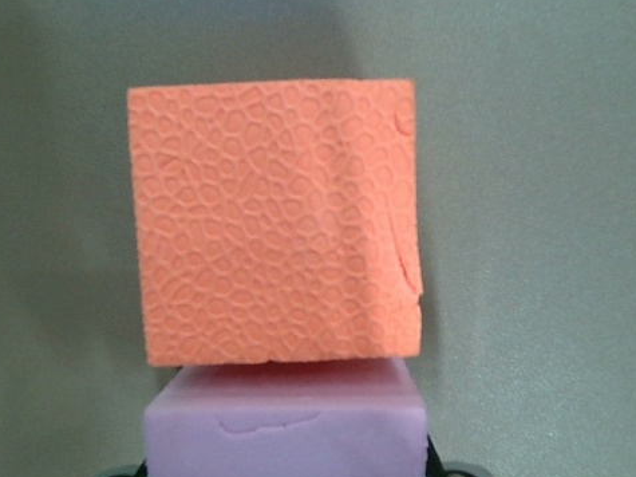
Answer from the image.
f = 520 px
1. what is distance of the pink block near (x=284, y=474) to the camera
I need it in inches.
4.1
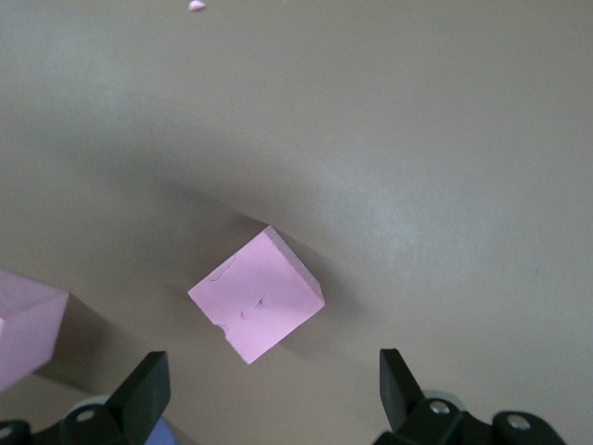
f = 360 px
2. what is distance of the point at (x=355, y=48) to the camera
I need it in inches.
10.4
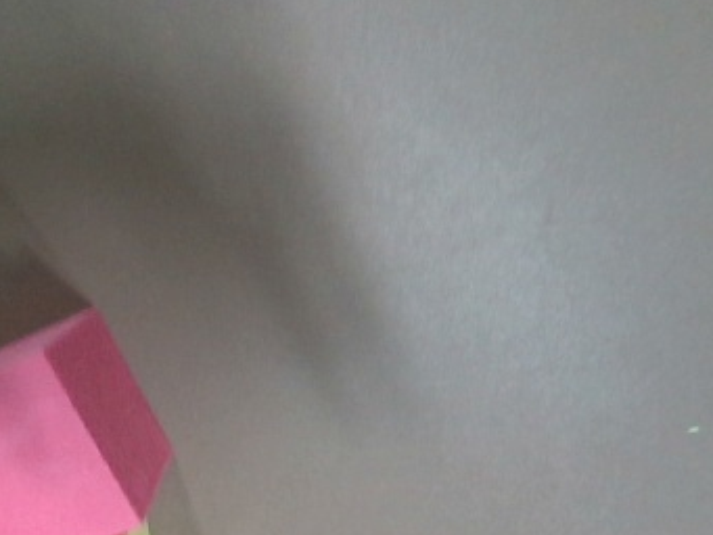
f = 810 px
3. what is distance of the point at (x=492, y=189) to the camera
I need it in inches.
10.9
